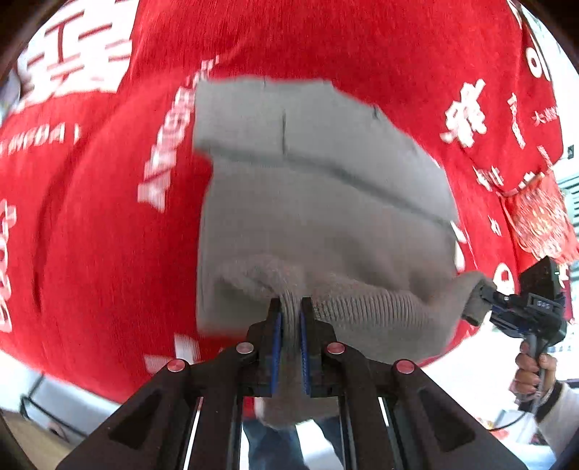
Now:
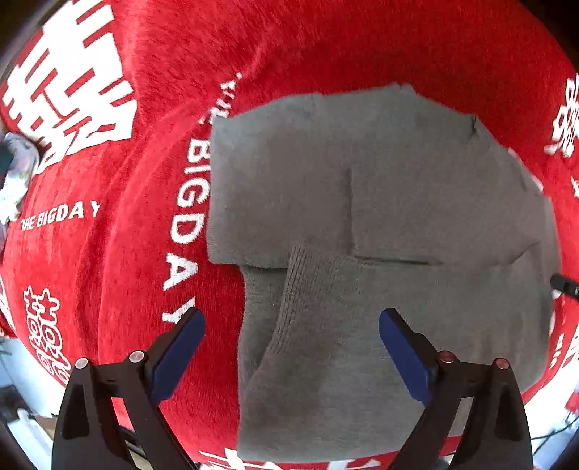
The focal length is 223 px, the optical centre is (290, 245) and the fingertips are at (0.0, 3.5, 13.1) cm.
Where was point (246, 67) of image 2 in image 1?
[225, 52]
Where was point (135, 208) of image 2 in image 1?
[121, 129]
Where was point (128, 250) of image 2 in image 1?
[108, 157]
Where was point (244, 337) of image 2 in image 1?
[210, 196]
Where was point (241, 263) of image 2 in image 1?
[215, 149]
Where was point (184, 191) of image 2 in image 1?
[168, 120]
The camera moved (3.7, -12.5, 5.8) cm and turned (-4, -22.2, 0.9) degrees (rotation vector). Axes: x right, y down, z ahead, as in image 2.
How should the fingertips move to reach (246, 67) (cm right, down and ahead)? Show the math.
Match in image 1: (225, 52)
Lens distortion: too large to triangulate
Depth ≈ 19.0 cm
Right of the camera ≈ -5.0 cm
Down from the camera ≈ -20.3 cm
From the fingertips = (right, down, depth) − fingertips = (-5.0, -20.3, 19.0) − (0.0, 3.5, 13.1) = (-5.0, -23.8, 5.9) cm
Between the fingers? no
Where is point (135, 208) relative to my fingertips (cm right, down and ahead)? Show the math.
Match in image 1: (121, 129)
Lens distortion: too large to triangulate
Depth ≈ 19.9 cm
Right of the camera ≈ -17.0 cm
Down from the camera ≈ -4.1 cm
From the fingertips = (right, down, depth) − fingertips = (-17.0, -4.1, 19.9) − (0.0, 3.5, 13.1) = (-17.0, -7.6, 6.8) cm
Between the fingers? no
